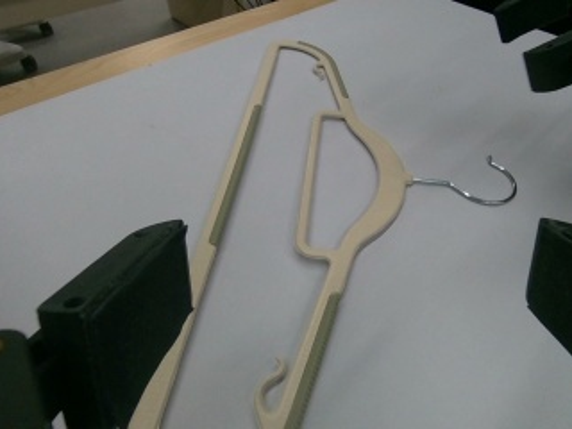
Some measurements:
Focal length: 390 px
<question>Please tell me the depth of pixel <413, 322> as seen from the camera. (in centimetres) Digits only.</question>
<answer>20.1</answer>
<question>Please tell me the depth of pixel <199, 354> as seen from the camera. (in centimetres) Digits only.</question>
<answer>19.5</answer>
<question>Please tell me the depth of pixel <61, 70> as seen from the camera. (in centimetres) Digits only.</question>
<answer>43.5</answer>
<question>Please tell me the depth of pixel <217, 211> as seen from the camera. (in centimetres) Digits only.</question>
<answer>25.3</answer>
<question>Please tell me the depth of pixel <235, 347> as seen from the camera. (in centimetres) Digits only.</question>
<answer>19.6</answer>
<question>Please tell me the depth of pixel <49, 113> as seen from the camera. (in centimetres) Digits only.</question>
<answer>34.2</answer>
